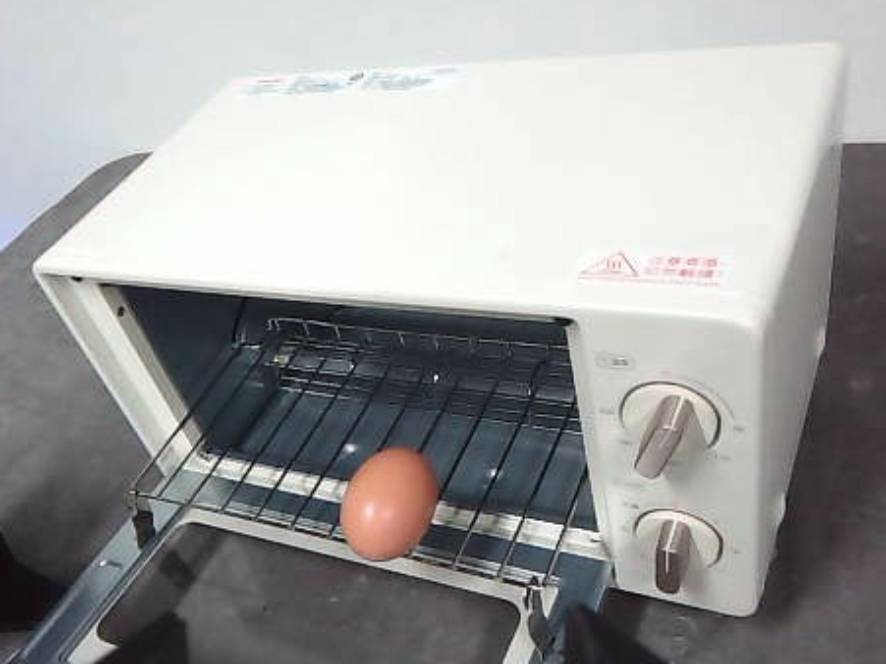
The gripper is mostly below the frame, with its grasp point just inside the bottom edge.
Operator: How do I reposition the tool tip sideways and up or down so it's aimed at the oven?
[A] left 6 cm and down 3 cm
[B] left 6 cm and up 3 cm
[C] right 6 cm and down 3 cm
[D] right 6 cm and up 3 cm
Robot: D
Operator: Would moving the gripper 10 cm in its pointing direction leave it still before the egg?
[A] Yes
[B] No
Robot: A
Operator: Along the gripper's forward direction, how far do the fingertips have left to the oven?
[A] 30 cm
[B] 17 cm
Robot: A
